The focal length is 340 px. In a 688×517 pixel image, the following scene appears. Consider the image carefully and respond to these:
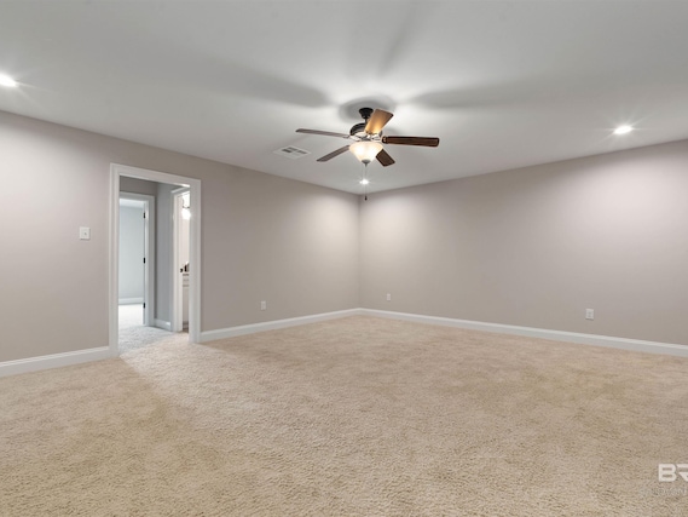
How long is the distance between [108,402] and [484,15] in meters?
3.57

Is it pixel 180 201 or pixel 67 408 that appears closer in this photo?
pixel 67 408

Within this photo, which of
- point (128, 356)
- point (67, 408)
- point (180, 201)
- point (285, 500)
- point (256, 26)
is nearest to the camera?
point (285, 500)

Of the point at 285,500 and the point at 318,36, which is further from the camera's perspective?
the point at 318,36

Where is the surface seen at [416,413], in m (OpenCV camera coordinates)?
(0.51, 1.07, 2.36)

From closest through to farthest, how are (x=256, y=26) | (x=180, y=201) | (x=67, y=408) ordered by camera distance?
1. (x=256, y=26)
2. (x=67, y=408)
3. (x=180, y=201)

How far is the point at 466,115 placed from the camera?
3163 millimetres

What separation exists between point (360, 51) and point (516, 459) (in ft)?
8.46

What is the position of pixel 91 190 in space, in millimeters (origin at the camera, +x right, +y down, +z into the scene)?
(-2695, -723, 3728)

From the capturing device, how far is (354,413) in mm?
2368

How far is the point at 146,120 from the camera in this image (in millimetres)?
3379

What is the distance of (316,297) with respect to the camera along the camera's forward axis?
608 cm

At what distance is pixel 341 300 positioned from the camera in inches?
258

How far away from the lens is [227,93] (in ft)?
9.29

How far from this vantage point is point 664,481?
1.60 meters

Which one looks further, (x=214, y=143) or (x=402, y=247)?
(x=402, y=247)

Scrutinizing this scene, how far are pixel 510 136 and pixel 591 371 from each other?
98.9 inches

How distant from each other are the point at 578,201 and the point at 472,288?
1.88 meters

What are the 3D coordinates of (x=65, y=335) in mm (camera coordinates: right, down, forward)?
(-2824, 787, 3556)

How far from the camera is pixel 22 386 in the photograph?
9.64ft

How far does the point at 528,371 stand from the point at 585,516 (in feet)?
6.71

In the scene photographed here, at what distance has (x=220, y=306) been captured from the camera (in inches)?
189

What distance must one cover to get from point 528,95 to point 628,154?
2.32 meters
